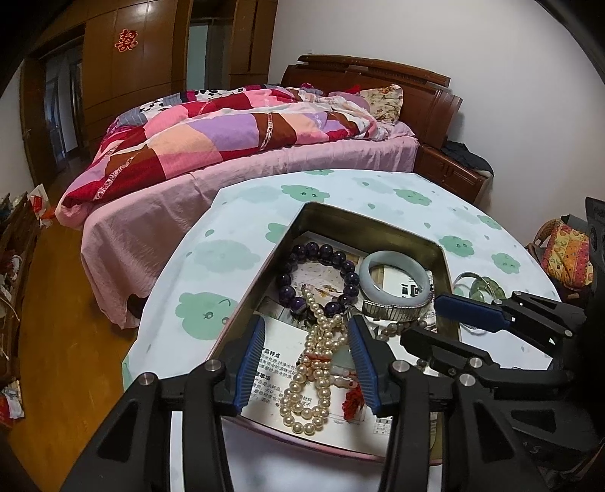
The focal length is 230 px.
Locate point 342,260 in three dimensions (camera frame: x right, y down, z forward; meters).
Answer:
(0.036, 0.000, 0.221)

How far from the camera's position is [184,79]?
5.882 feet

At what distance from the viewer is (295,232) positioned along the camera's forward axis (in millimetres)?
221

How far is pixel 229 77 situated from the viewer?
2217 millimetres

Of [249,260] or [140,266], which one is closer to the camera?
[249,260]

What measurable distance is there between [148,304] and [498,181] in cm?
204.9

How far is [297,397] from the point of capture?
12.4 centimetres

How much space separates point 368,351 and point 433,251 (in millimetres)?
168

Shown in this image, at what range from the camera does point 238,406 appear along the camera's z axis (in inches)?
2.53

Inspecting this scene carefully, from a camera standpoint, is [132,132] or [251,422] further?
[132,132]

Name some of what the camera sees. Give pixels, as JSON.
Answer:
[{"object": "pearl necklace", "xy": [318, 363]}]

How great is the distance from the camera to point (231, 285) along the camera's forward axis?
19.0cm

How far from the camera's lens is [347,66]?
1.64 meters

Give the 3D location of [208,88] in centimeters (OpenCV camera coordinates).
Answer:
(-148.8, -265.4, 262.6)

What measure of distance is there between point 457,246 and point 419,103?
1.65 m

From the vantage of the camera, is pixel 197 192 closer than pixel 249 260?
No

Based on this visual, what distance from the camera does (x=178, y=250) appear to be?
0.24 metres

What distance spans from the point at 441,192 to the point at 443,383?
0.43m
